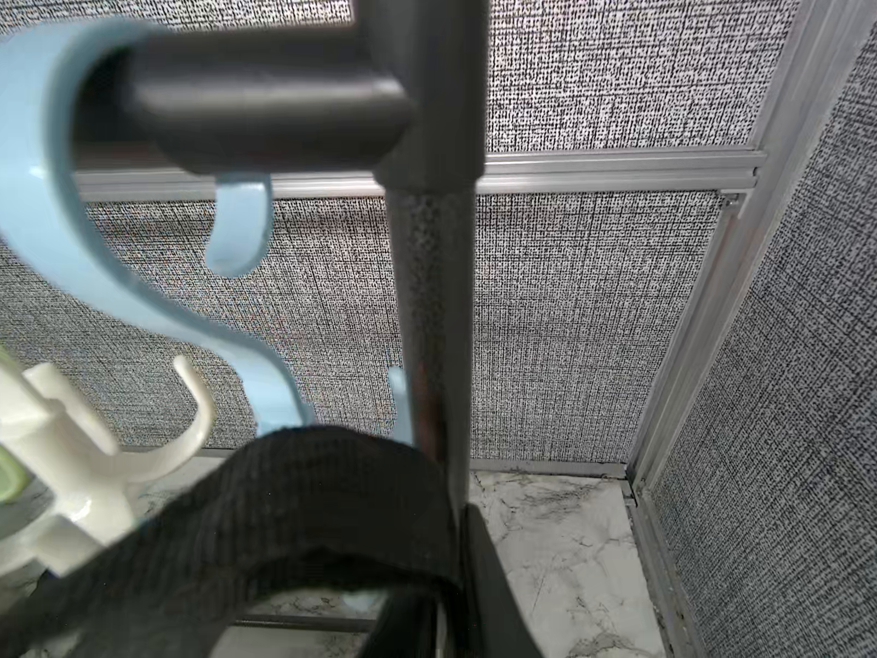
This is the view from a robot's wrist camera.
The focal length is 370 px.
Prompt: State whether the light blue hook at (20, 88) appears left or right of the gripper. Tell me briefly.
Response: left

Prompt: Up or down, going by the wrist camera, to point the end effector at the light blue hook at (20, 88)? Tell me briefly.
Response: Up, in the camera frame.

